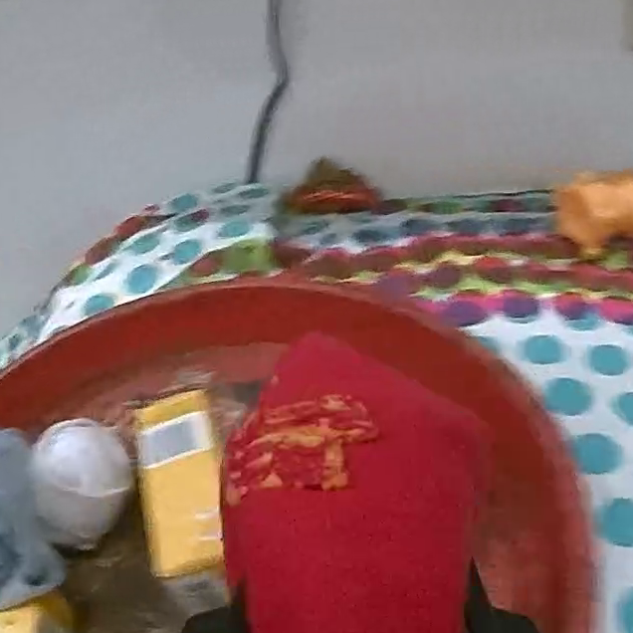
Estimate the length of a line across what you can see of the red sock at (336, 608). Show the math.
True size ≈ 3.4 cm
Opposite edges: (241, 598), (463, 623)
Apparent size = √((463 - 241)² + (623 - 598)²) = 223 px
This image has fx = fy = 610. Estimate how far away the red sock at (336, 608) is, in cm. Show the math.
Depth = focal length × true size / apparent size = 610 × 3.4 / 223 = 9.3 cm
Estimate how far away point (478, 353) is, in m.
0.260
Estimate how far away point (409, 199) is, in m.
0.454
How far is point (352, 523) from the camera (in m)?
0.094
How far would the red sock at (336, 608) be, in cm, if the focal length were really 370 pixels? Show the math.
Depth = focal length × true size / apparent size = 370 × 3.4 / 223 = 5.6 cm
